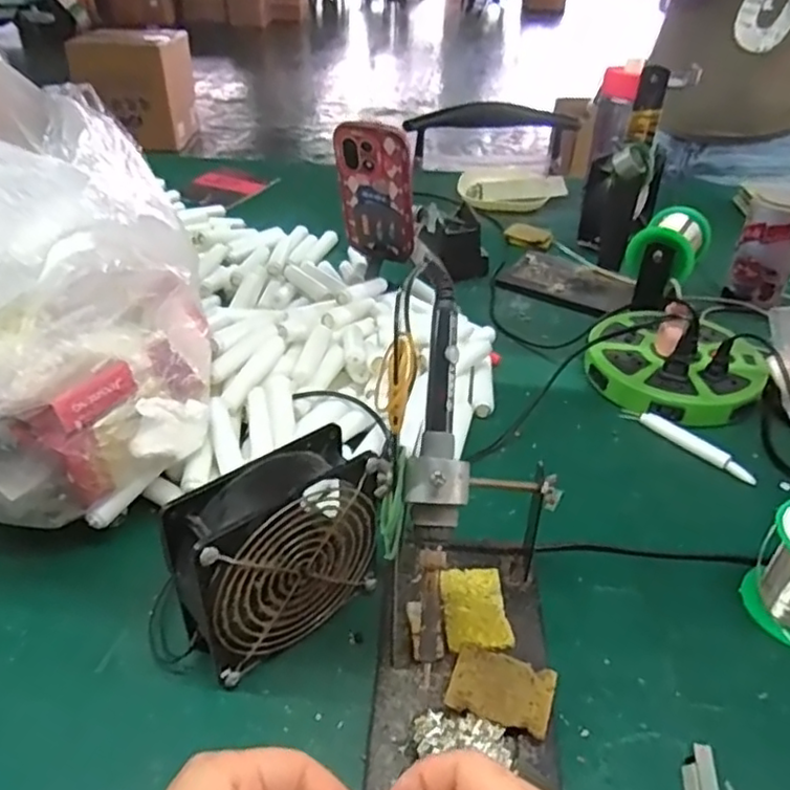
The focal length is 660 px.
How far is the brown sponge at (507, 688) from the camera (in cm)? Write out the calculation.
Edge pixels: (451, 673), (552, 707)
True size across the line of sight ≈ 6.0 cm
Apparent size = √((552 − 451)² + (707 − 673)²) = 107 px
Depth = focal length × true size ÷ apparent size = 660 × 6.0 ÷ 107 = 37.0 cm
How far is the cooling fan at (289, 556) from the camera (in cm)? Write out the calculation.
Edge pixels: (179, 603), (389, 461)
True size across the line of sight ≈ 15.2 cm
Apparent size = √((389 − 179)² + (603 − 461)²) = 254 px
Depth = focal length × true size ÷ apparent size = 660 × 15.2 ÷ 254 = 39.5 cm
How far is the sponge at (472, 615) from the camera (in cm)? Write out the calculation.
Edge pixels: (458, 568), (458, 653)
True size across the line of sight ≈ 5.4 cm
Apparent size = 653 − 568 = 85 px
Depth = focal length × true size ÷ apparent size = 660 × 5.4 ÷ 85 = 41.9 cm
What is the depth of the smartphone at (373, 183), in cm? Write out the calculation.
Edge pixels: (373, 122), (381, 260)
True size across the line of sight ≈ 15.3 cm
Apparent size = √((381 − 373)² + (260 − 122)²) = 138 px
Depth = focal length × true size ÷ apparent size = 660 × 15.3 ÷ 138 = 73.2 cm
